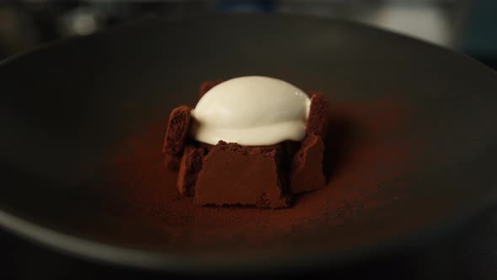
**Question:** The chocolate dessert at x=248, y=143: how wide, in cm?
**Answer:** Around 7.9 cm, I'd say.

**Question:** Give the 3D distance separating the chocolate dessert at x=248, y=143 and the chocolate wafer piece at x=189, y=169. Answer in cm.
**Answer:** About 3.1 cm, straight-line.

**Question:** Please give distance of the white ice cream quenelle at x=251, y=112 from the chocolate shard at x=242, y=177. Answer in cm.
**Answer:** About 3.9 cm.

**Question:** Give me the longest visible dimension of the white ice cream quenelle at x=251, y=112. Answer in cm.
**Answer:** 5.9 cm.

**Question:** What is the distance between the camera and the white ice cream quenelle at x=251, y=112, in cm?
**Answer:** Around 37.3 cm.

